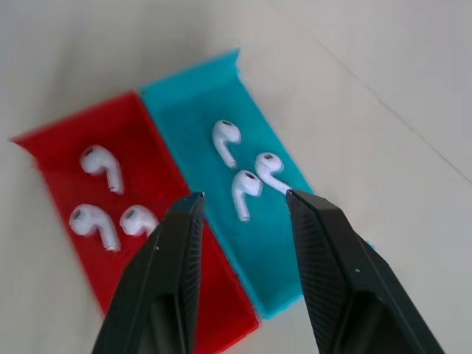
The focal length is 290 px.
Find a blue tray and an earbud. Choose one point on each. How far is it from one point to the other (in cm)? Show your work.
Blue tray: at (186, 102), depth: about 21.1 cm
Earbud: at (87, 217), depth: about 17.5 cm
Gap across the image: about 9.6 cm
Depth gap = 21.1 - 17.5 = 3.6 cm
Total distance = sqrt(gap across the image^2 + depth gap^2) = sqrt(9.6^2 + 3.6^2) = 10.3 cm
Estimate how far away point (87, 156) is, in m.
0.180
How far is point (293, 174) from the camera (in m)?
0.202
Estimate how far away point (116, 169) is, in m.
0.185
